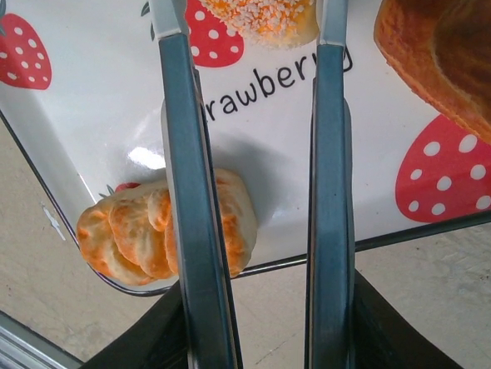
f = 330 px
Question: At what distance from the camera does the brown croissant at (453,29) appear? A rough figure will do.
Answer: 11cm

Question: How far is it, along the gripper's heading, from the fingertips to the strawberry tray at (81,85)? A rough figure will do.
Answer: 15cm

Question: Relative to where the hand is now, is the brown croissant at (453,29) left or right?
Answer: Right

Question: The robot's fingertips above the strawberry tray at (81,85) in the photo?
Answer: No

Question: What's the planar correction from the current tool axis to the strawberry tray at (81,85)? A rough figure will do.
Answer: Left 13cm, up 2cm

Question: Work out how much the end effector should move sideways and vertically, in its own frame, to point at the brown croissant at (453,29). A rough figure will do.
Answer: Right 6cm, up 6cm

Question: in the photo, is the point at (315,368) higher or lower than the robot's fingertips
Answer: Lower

